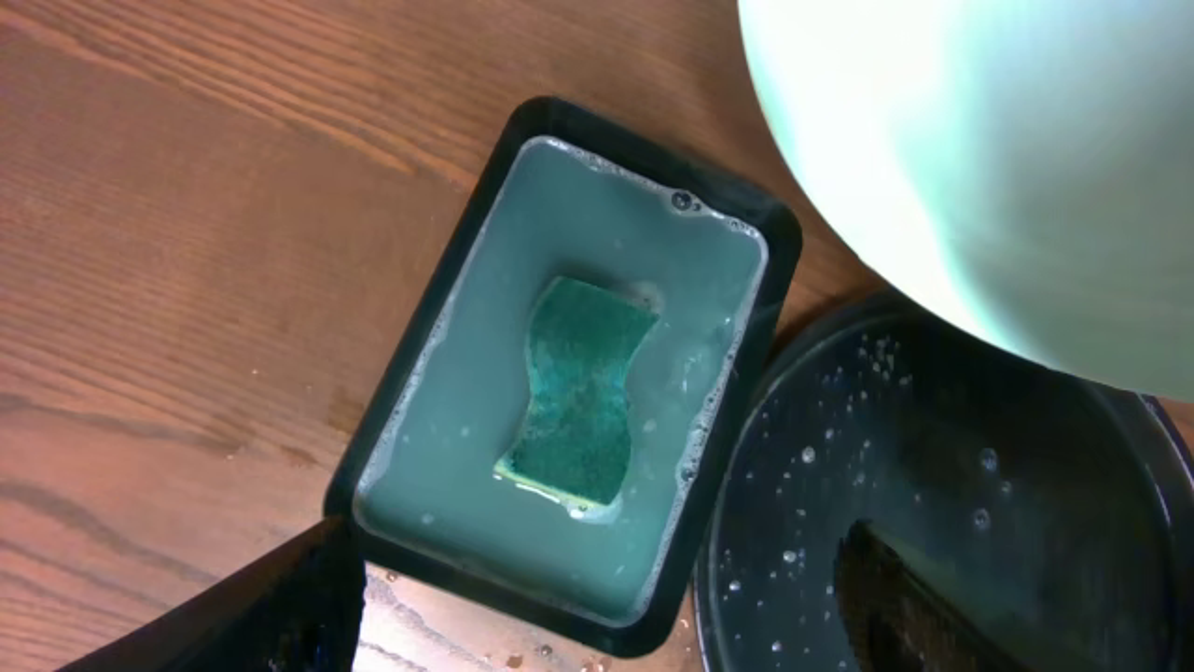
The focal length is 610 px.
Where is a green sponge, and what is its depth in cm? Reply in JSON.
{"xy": [583, 381], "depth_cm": 33.8}
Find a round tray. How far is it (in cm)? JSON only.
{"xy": [784, 504], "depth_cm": 36.9}
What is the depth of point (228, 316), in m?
0.34
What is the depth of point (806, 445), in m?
0.38
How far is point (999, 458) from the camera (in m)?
0.40
